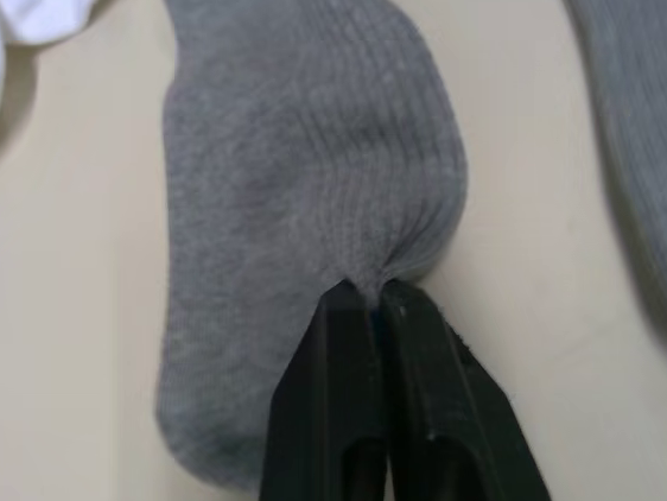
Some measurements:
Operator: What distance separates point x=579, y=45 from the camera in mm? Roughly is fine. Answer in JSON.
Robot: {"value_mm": 111}
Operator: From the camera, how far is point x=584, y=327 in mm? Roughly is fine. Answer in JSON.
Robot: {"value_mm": 92}
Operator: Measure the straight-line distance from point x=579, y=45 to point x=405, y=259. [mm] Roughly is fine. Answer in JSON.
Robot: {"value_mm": 70}
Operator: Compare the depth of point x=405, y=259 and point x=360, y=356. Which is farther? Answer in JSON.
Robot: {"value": "point x=405, y=259"}
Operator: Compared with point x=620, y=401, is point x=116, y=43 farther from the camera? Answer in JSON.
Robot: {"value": true}
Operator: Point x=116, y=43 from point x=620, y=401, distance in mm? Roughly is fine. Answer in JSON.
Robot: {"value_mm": 189}
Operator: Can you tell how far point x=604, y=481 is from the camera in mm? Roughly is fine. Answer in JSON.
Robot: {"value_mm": 84}
